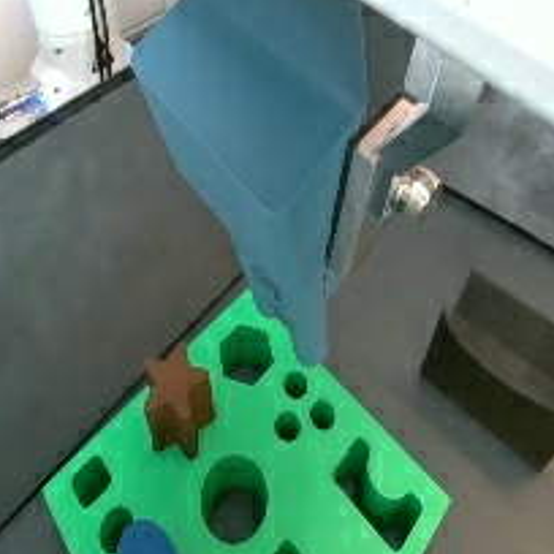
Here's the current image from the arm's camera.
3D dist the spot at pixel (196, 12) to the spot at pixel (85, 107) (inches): 13
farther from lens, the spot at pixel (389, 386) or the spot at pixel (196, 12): spot at pixel (389, 386)
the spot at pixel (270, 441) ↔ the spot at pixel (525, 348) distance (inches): 11
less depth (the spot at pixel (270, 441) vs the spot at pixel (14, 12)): spot at pixel (270, 441)
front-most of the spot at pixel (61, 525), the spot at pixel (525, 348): spot at pixel (61, 525)
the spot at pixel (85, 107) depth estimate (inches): 17
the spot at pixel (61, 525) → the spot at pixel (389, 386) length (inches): 12
